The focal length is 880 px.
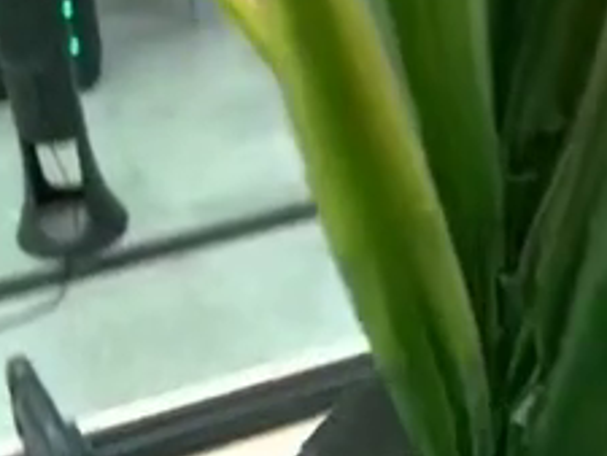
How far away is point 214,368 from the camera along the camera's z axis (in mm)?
1746

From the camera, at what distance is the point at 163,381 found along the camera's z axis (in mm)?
1723

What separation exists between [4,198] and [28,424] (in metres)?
1.951

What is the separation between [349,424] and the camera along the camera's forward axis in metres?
0.080

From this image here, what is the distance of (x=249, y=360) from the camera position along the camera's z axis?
176.4 cm

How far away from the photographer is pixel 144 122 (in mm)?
2561

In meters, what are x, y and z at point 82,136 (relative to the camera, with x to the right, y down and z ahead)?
(-0.501, -0.209, 2.042)

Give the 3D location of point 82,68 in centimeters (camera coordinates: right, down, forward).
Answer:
(-67.2, -48.7, 273.8)

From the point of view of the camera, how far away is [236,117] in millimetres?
2582

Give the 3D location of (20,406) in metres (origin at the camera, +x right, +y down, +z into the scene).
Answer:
(-0.135, 0.086, 0.429)

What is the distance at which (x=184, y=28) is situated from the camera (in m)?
3.113

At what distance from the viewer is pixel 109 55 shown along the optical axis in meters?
2.938

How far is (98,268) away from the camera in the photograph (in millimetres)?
2022
